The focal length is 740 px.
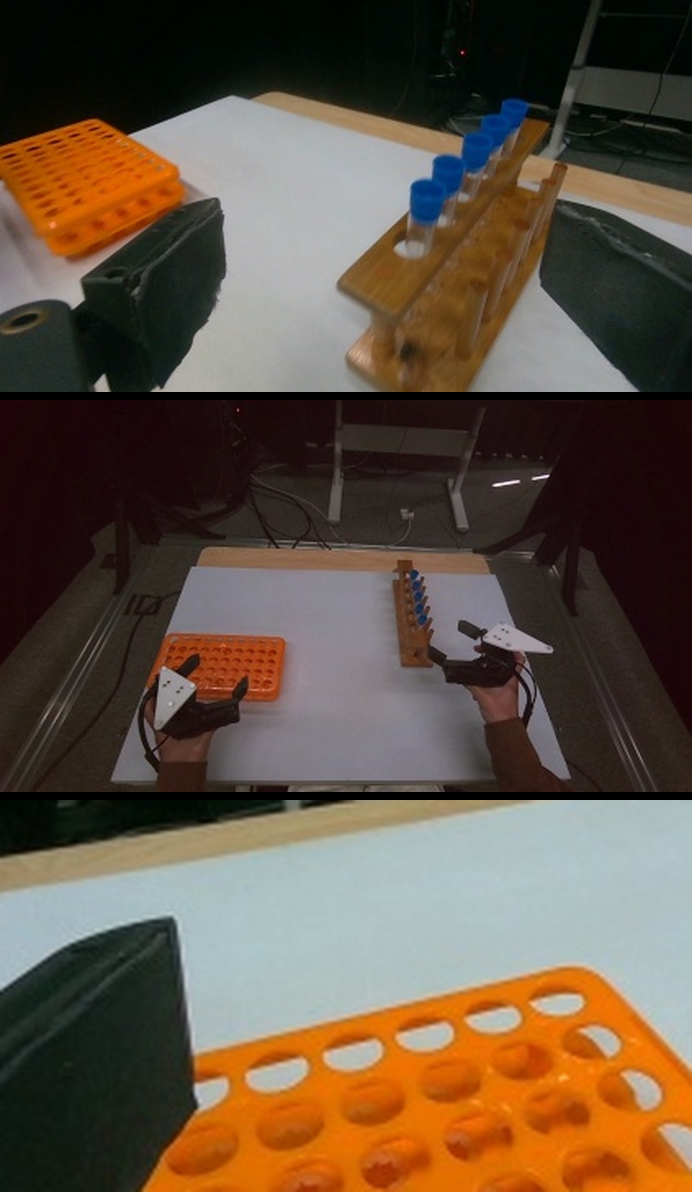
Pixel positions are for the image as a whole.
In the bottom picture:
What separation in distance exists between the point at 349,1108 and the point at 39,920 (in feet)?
0.865

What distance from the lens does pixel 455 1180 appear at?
184mm

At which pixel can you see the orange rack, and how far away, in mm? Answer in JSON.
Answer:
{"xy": [475, 1159], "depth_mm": 191}

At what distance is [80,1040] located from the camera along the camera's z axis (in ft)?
0.243

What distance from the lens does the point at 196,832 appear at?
1.753 feet

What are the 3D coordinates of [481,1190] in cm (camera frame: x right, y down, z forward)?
(3.3, 4.7, 18.1)

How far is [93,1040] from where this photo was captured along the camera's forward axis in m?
0.076

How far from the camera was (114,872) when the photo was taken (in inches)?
19.21

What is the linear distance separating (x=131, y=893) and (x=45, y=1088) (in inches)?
14.62

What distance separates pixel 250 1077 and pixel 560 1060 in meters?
0.104

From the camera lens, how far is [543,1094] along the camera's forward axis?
203 mm

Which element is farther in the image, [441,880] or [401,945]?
[441,880]

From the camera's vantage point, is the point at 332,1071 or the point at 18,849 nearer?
the point at 332,1071

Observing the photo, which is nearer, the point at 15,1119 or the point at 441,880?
the point at 15,1119

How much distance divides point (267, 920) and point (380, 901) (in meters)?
0.058

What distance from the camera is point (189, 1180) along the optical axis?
0.641 ft

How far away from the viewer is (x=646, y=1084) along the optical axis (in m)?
0.224

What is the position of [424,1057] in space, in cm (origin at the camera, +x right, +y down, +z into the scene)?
(2.3, 1.8, 21.9)
